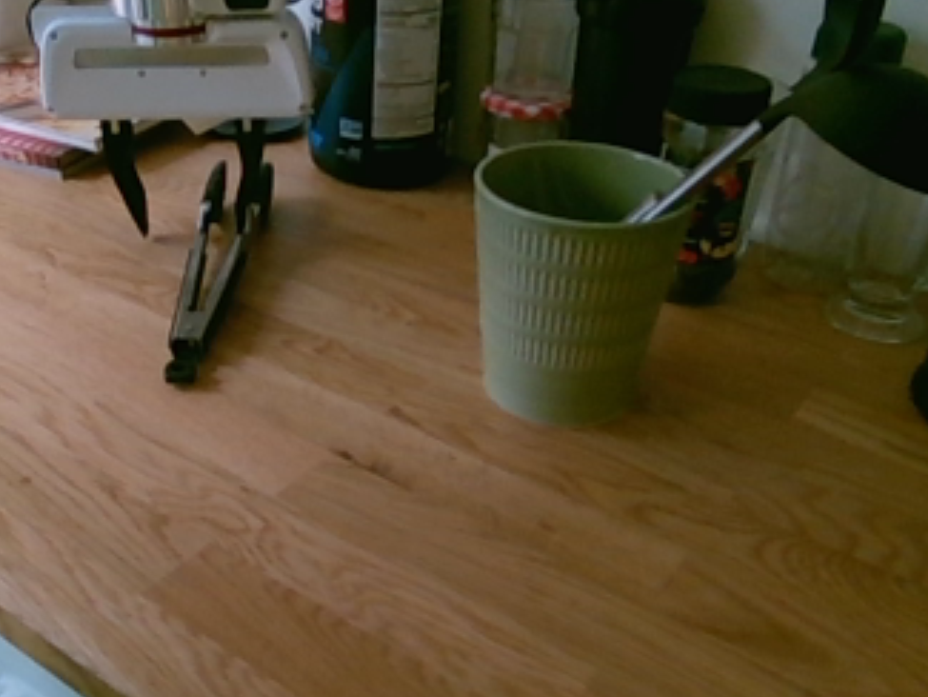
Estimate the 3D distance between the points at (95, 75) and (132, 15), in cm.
6.4
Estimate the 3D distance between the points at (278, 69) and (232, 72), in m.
0.033
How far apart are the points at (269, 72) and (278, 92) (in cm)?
1.6
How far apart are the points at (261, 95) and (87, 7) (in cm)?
13.8
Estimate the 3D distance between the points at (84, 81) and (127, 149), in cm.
6.0
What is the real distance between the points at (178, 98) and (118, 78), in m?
0.045
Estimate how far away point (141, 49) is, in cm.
79.9
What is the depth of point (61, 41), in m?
0.797
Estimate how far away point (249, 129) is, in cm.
82.8
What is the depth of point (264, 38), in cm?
78.5
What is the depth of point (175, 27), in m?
0.775
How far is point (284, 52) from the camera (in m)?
0.787
